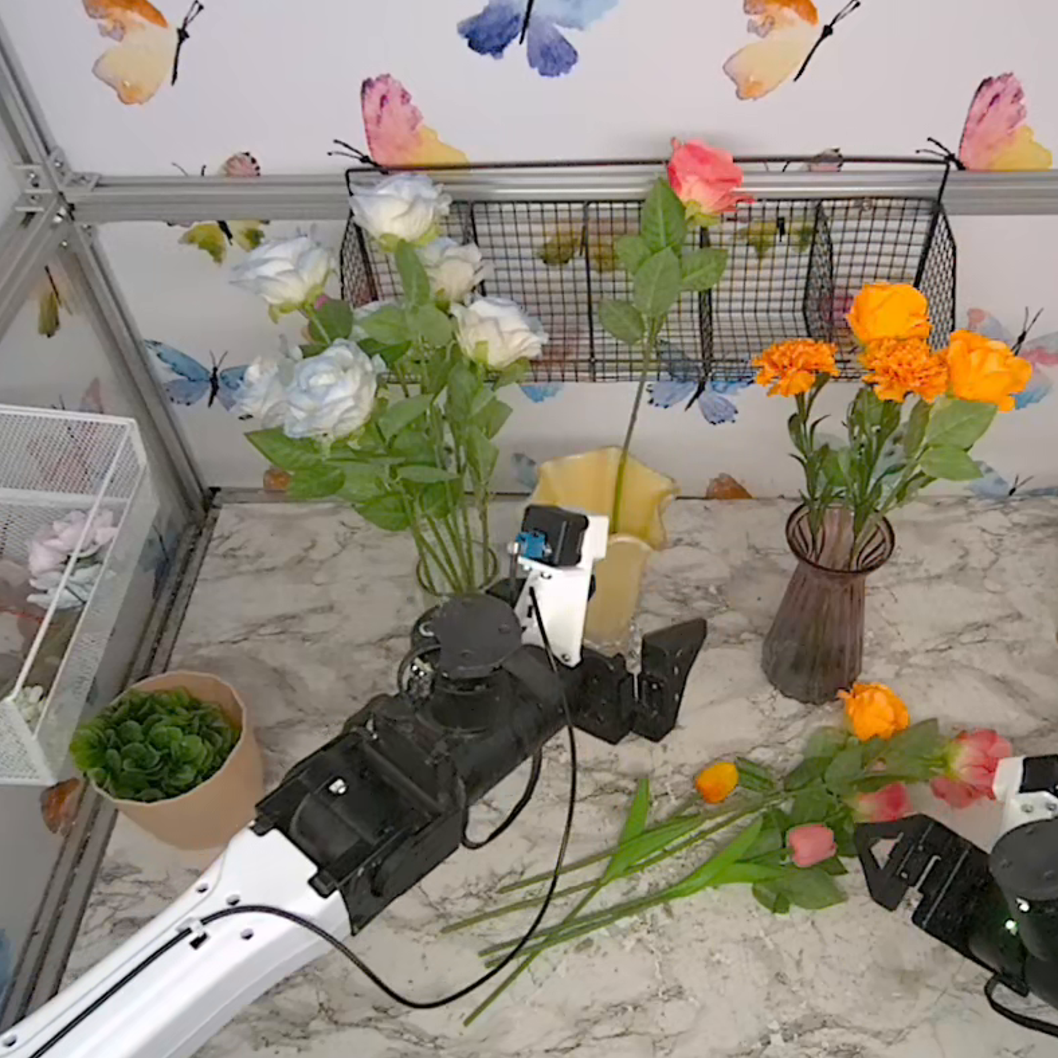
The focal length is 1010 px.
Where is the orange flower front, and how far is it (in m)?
(894, 368), 0.819 m
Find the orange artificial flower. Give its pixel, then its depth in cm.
(983, 375), 81.4 cm
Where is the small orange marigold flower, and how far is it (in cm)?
(788, 367), 84.9 cm
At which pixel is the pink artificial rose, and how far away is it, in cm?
(667, 250), 85.2 cm
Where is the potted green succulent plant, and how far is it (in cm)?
(177, 755), 87.7 cm
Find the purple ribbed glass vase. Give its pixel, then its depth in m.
(814, 639), 0.997 m
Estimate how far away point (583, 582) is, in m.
0.597
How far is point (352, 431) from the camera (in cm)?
77.9
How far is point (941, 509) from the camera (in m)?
1.233
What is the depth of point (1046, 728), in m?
1.030
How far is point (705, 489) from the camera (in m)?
1.252
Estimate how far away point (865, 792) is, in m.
0.934
